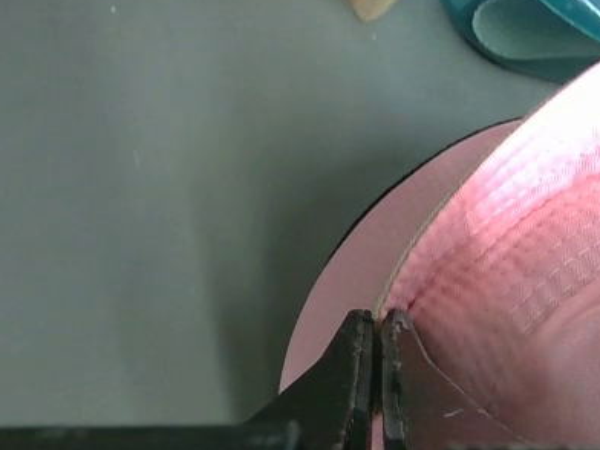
nearer of the spot at pixel (x=388, y=179) and the spot at pixel (x=484, y=204) ... The spot at pixel (x=484, y=204)
closer to camera (the spot at pixel (x=37, y=152) vs the spot at pixel (x=334, y=54)) ... The spot at pixel (x=37, y=152)
larger camera distance the spot at pixel (x=466, y=118) or the spot at pixel (x=65, y=241) ... The spot at pixel (x=466, y=118)
depth reading for the spot at pixel (x=554, y=25) ... 25.7 centimetres
distance between the spot at pixel (x=37, y=152) and the spot at pixel (x=65, y=241) ... 3.2 centimetres
